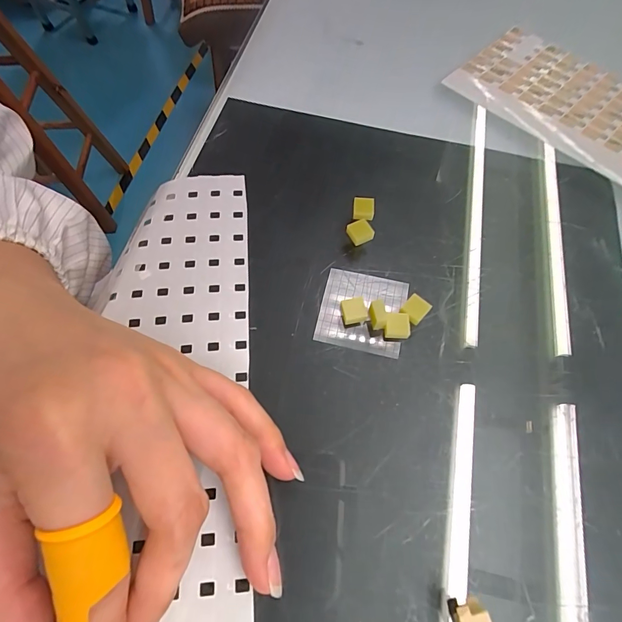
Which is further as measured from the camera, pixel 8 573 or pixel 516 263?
pixel 516 263

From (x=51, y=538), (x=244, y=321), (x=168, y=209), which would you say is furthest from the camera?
(x=168, y=209)

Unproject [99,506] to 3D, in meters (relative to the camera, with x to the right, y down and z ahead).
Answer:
(-0.055, 0.050, 0.094)

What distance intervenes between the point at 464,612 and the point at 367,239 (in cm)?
15.0

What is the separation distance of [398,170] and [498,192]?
58.4 centimetres

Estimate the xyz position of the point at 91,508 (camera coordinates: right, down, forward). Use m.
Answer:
(-0.056, 0.050, 0.092)

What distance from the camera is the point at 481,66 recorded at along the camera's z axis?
245 mm

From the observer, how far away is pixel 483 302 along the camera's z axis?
35.08 inches

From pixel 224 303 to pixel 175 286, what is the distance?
2.5cm

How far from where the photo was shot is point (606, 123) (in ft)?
0.733

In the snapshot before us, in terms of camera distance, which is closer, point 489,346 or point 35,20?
point 489,346

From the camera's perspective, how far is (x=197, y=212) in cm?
18.9

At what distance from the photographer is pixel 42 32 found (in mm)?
1670

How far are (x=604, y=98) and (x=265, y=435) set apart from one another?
0.290m

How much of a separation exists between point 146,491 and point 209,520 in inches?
1.53

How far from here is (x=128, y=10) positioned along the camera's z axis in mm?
1730

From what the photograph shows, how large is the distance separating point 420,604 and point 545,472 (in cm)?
82.2

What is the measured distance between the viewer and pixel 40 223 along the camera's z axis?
0.215 meters

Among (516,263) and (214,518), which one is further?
(516,263)

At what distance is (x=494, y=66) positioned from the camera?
246mm

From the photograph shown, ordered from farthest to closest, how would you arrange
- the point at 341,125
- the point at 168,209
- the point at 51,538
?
the point at 341,125 → the point at 168,209 → the point at 51,538

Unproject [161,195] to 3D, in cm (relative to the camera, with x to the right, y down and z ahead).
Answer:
(-8.0, -6.2, 19.7)

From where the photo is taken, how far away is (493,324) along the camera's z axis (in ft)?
2.971
